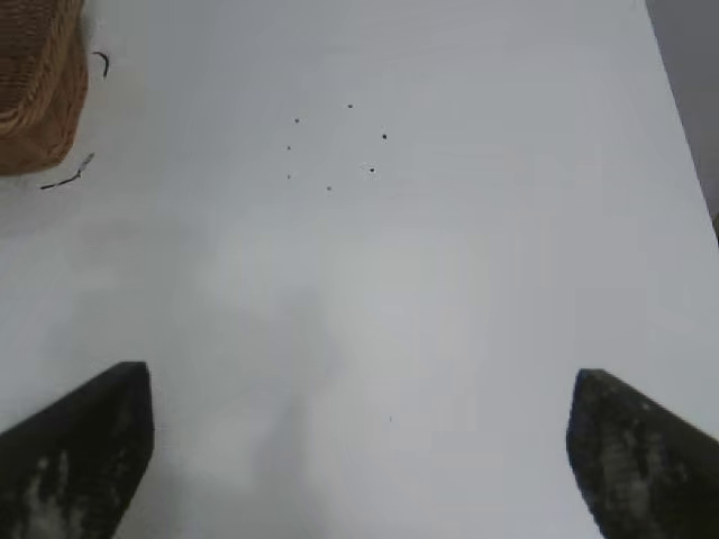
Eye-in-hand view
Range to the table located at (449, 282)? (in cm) 37.6cm.
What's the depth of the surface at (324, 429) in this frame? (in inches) 12.8in.
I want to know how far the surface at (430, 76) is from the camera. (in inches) 18.6in.
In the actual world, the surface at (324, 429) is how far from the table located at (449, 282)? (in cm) 12.3cm.
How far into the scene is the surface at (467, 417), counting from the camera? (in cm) 32.9cm.
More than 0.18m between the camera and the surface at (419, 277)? Yes.
